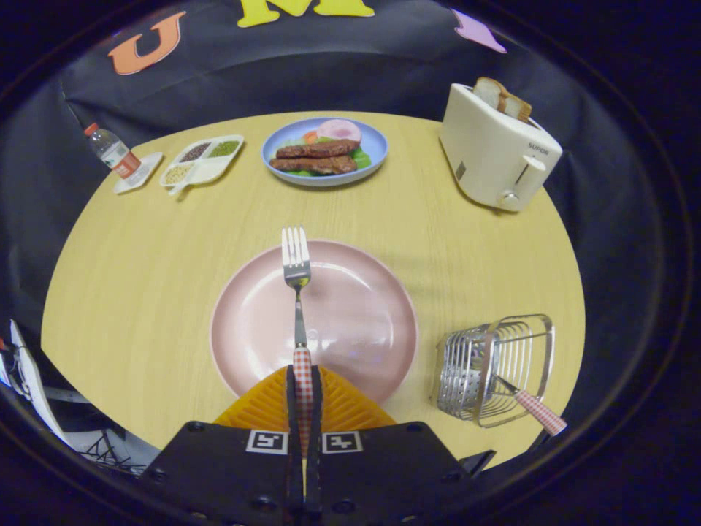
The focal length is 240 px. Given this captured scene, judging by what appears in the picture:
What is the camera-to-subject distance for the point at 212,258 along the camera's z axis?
261 mm

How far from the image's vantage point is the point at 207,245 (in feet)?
0.89

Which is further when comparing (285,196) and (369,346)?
(285,196)

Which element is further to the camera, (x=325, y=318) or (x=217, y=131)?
(x=217, y=131)

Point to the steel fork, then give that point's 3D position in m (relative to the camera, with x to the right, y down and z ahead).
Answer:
(296, 288), at (-0.040, 0.022, 0.173)

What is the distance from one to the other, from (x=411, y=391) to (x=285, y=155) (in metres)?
0.39

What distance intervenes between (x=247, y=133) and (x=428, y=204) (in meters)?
0.41

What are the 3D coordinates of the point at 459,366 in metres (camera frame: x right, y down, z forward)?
(0.103, 0.104, 0.175)

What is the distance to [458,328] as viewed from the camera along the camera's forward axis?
23.6cm

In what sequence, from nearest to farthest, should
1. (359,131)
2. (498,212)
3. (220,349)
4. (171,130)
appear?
(220,349) < (498,212) < (359,131) < (171,130)

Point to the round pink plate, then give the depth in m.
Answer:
(350, 321), 0.230 m

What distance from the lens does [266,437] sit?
0.06 meters

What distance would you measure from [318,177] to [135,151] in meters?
0.69

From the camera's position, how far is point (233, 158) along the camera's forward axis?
334mm

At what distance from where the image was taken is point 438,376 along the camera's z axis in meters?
0.21

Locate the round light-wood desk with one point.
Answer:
[146, 292]

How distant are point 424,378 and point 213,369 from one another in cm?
22.8

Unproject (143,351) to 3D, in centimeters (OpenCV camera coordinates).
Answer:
(-26.2, 13.3, 19.3)

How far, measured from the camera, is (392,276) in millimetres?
232

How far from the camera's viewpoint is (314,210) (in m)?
0.30
